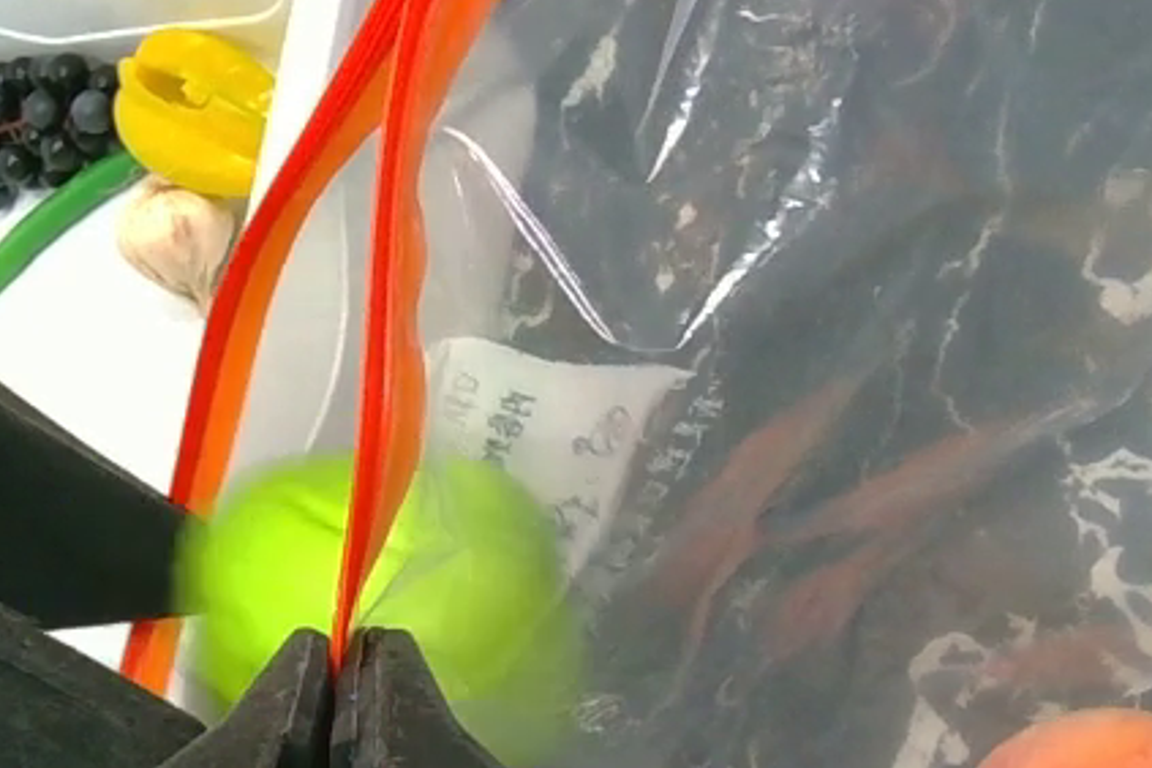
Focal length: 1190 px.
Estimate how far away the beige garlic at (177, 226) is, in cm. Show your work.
Actual span ~ 3.8 cm
Edge pixels: (157, 281), (191, 192)
Span in pixels = sqrt((191 - 157)**2 + (281 - 192)**2) = 95 px
Distance from the camera = focal length * actual span / span in pixels = 1190 * 3.8 / 95 = 47.6 cm
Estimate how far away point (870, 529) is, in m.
0.33
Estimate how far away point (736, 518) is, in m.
0.34
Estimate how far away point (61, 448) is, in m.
0.23
